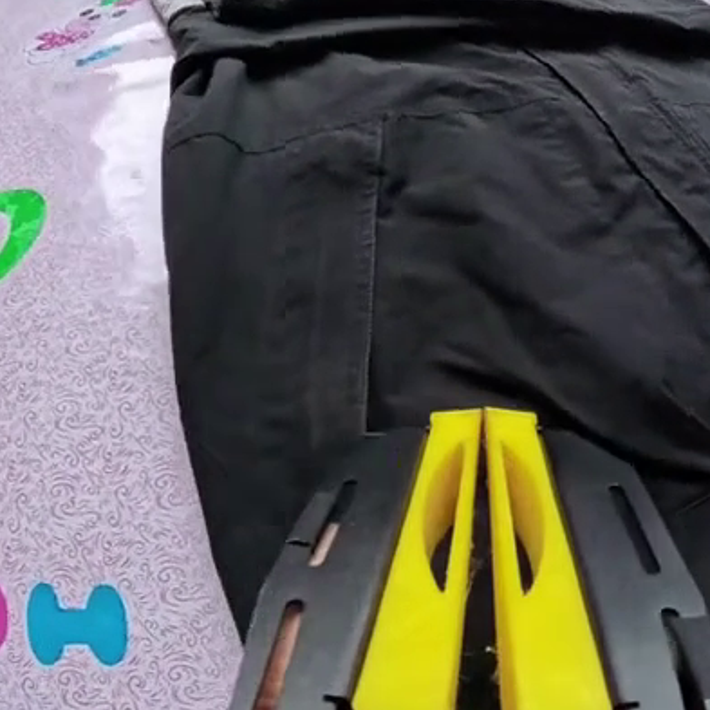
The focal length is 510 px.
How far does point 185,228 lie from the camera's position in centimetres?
24.4

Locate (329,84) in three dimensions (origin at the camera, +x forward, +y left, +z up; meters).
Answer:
(0.311, 0.022, 0.175)

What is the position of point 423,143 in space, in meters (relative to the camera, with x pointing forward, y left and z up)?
(0.290, -0.036, 0.126)

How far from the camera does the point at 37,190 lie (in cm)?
30.0

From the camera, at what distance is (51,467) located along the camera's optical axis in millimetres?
208

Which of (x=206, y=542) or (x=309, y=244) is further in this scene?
(x=309, y=244)

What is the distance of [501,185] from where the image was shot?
274 millimetres

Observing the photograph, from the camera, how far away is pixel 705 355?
218 millimetres

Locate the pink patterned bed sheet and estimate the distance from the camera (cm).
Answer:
(8, 392), 22.8 cm

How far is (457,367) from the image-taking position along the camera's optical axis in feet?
0.71

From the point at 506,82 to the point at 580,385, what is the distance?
9.46 inches

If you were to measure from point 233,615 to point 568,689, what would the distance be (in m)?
0.15

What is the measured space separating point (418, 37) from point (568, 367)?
28.8 cm

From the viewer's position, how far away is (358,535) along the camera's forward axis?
0.09 m

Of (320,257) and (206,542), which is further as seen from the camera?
(320,257)

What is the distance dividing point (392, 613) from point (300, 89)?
1.055 feet

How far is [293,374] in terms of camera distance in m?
0.22

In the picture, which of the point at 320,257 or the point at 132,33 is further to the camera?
the point at 132,33
